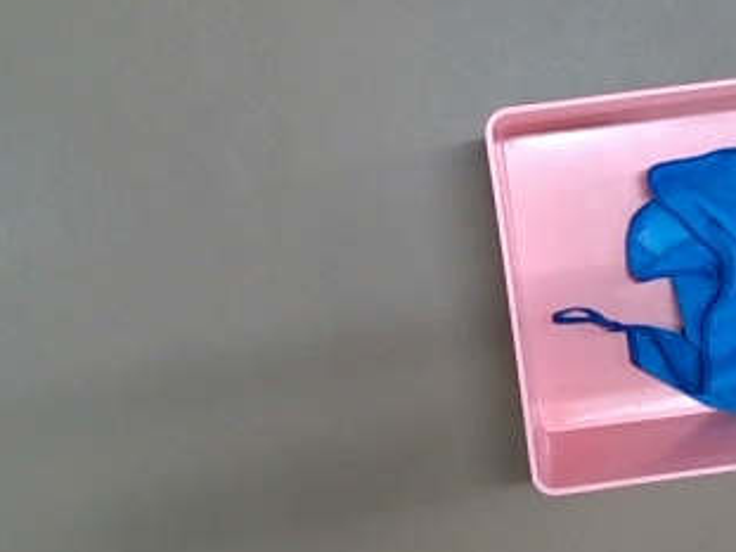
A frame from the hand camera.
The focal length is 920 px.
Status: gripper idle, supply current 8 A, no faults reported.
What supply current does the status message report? 8 A
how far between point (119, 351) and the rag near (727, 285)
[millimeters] 438 millimeters
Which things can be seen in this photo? a pink tray and a blue cloth
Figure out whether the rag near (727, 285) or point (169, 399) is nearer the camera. The rag near (727, 285)
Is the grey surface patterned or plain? plain
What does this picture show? A crumpled blue cloth with a small loop lies in a pink tray on a plain grey surface, with the tray cut off by the right edge of the photo.
